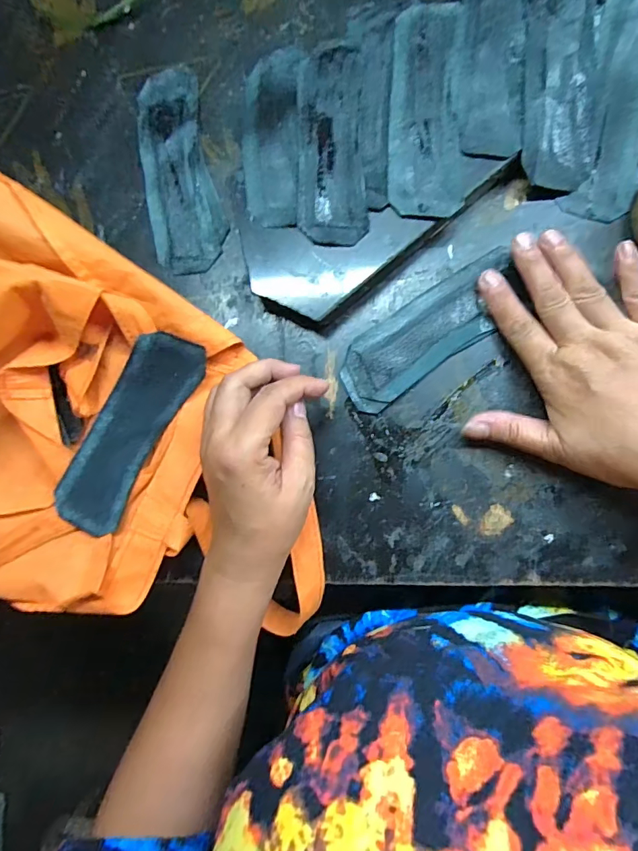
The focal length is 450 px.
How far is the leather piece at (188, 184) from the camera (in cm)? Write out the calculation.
Edges: (161, 71), (199, 274)
Real span ≈ 16.6 cm
Span in the image = √((199 − 161)² + (274 − 71)²) = 207 px
Distance = focal length × real span / span in the image = 450 × 16.6 / 207 = 36.1 cm
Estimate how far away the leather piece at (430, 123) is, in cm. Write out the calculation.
Edges: (426, 4), (426, 218)
Real span ≈ 14.7 cm
Span in the image = 218 − 4 = 214 px
Distance = focal length × real span / span in the image = 450 × 14.7 / 214 = 30.9 cm
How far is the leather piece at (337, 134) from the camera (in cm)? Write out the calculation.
Edges: (333, 47), (333, 246)
Real span ≈ 14.1 cm
Span in the image = 246 − 47 = 199 px
Distance = focal length × real span / span in the image = 450 × 14.1 / 199 = 31.9 cm
